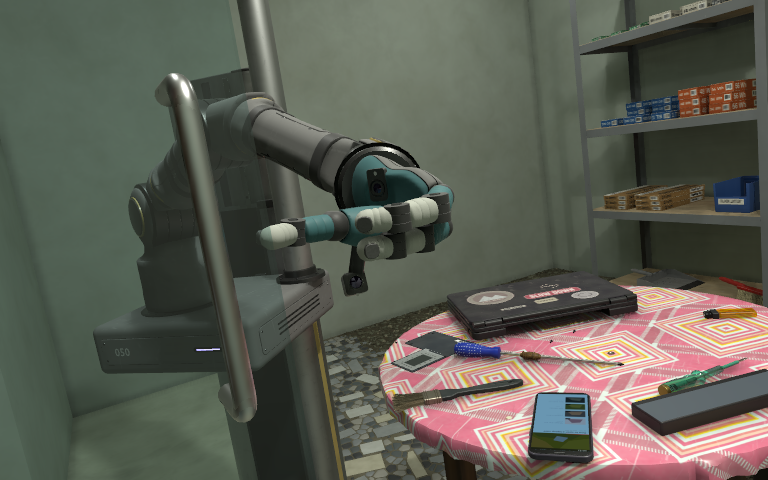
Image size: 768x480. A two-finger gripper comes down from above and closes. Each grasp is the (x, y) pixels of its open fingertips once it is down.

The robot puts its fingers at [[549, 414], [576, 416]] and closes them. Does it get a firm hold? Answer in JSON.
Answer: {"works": false, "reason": "too_narrow"}

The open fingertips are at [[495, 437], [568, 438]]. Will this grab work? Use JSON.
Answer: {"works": false, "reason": "finger_hits_object"}

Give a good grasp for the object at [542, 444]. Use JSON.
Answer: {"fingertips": [[525, 424], [599, 427]]}

